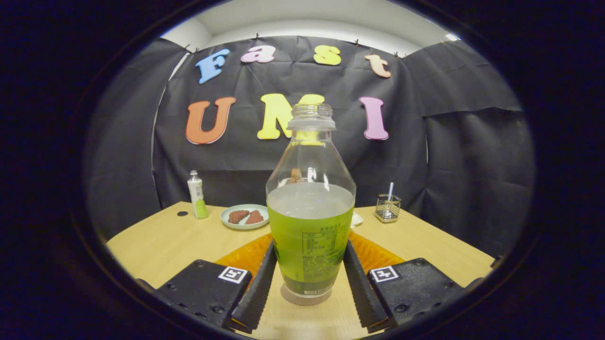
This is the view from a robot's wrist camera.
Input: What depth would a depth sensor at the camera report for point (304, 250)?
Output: 9.0 centimetres.
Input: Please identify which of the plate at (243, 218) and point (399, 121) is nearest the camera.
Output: The plate at (243, 218).
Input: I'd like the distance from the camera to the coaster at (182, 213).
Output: 47.1 centimetres.
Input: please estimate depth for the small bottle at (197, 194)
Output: 45.3 centimetres.
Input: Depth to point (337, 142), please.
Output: 71.5 centimetres.
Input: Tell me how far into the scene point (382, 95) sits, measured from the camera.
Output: 71.2 centimetres.
